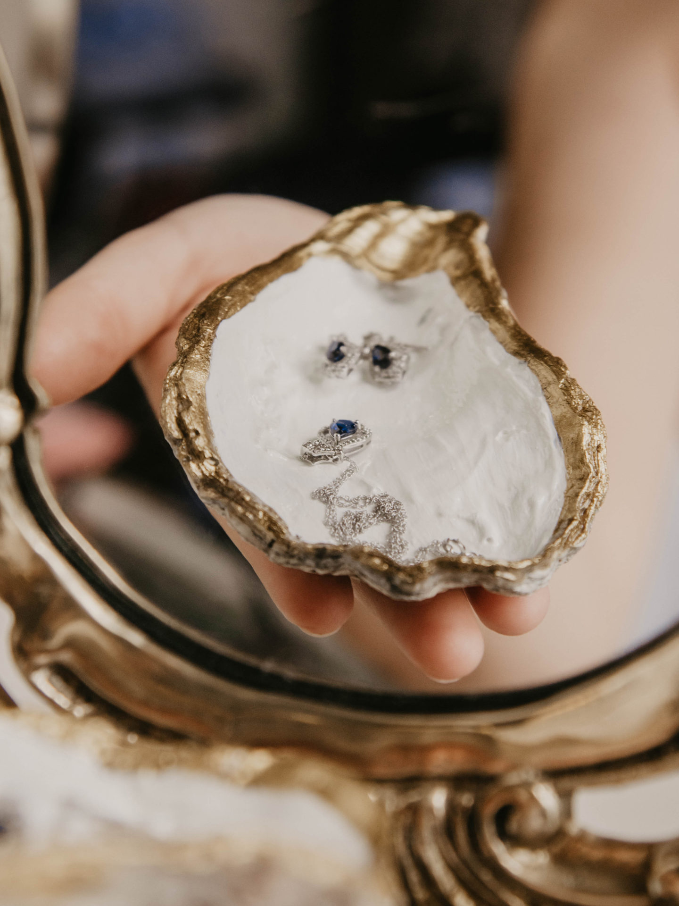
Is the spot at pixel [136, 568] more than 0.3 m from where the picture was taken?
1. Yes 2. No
2
